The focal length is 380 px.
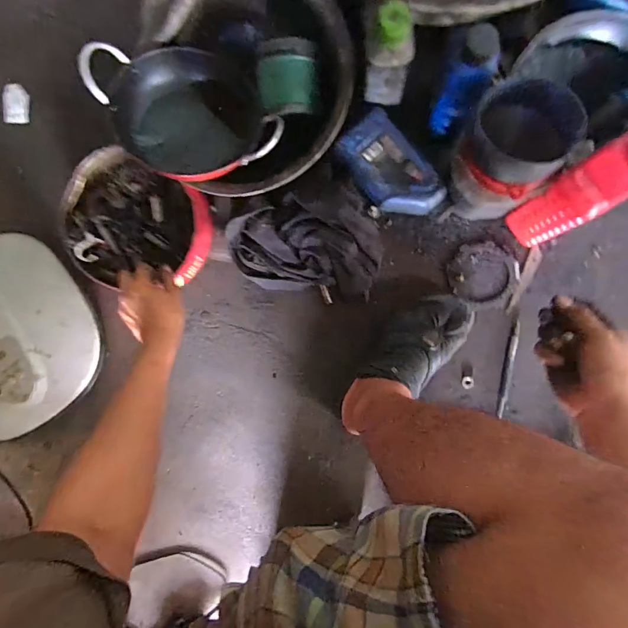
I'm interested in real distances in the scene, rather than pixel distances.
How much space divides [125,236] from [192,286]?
14.2 cm

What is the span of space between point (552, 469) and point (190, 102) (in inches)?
26.68

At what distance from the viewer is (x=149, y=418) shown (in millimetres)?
452

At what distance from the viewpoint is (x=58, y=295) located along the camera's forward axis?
68.4 centimetres

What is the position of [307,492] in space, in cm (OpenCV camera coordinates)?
(-1.2, 31.9, 68.8)

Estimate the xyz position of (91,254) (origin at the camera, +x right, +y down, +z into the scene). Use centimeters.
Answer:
(-38.1, -10.2, 65.8)

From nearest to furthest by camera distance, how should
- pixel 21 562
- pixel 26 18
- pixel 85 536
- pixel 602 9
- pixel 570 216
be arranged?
pixel 21 562, pixel 85 536, pixel 570 216, pixel 602 9, pixel 26 18

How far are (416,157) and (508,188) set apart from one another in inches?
6.68

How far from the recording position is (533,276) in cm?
64.4

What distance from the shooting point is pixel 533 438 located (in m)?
0.234

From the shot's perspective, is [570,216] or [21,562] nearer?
[21,562]

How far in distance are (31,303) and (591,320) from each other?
834 mm

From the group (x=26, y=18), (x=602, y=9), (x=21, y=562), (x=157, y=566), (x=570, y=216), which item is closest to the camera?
(x=21, y=562)

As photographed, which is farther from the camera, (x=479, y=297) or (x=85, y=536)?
(x=479, y=297)

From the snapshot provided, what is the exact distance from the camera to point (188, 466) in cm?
69.4

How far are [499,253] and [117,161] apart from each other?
0.678 m

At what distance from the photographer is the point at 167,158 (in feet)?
2.020

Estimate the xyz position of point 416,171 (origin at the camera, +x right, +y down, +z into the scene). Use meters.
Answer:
(0.164, -0.229, 0.616)

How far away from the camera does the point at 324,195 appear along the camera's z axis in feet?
2.020

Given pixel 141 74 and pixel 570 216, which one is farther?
pixel 141 74

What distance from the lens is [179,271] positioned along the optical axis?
649mm

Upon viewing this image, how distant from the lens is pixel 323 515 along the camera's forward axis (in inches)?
26.65

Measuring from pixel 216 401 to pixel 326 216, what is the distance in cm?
37.8
